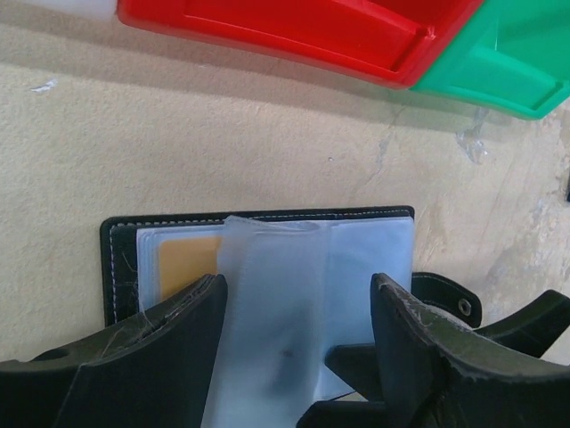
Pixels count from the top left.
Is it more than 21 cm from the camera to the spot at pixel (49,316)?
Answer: nope
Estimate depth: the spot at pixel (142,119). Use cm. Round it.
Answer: 14
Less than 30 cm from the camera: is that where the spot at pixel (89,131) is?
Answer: yep
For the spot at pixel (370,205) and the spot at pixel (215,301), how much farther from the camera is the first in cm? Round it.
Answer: 7
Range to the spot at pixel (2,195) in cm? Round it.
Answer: 13
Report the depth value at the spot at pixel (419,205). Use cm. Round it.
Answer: 23
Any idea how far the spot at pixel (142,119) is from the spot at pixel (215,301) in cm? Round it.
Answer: 7
